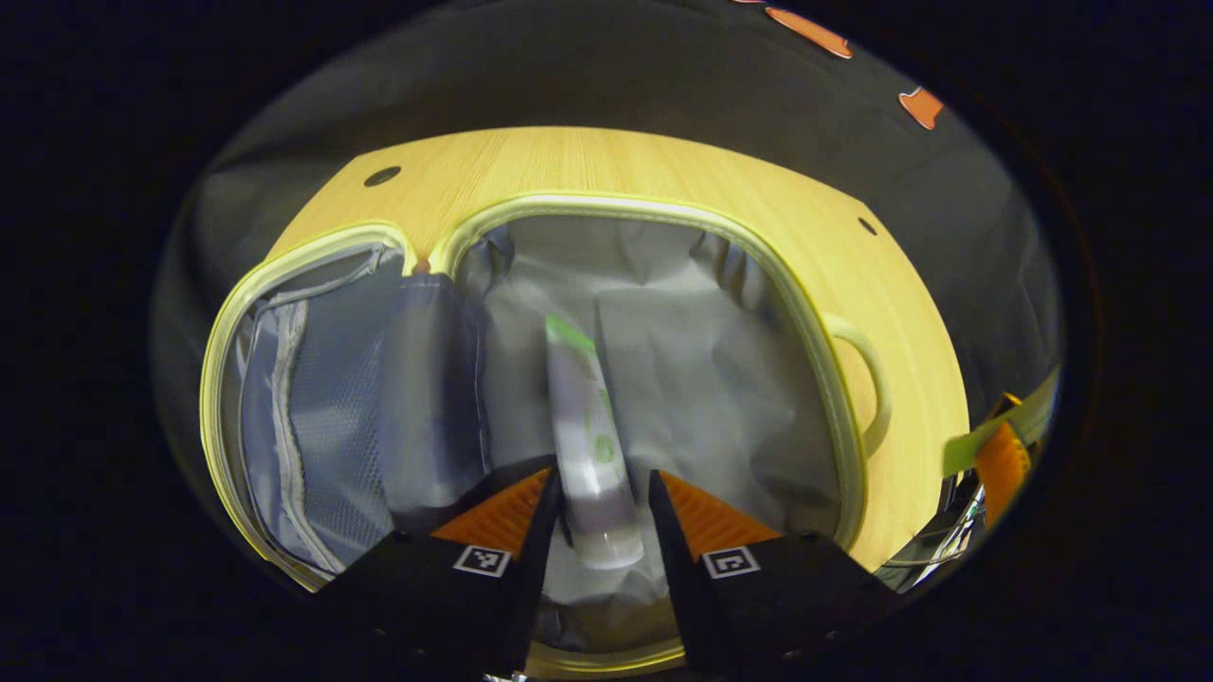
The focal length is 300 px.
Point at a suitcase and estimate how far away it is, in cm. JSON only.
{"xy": [816, 313], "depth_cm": 15.0}
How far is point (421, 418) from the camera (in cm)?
9.8
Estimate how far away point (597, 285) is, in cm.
21.2
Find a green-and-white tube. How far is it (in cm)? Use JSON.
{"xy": [588, 445], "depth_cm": 13.1}
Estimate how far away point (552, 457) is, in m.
0.152
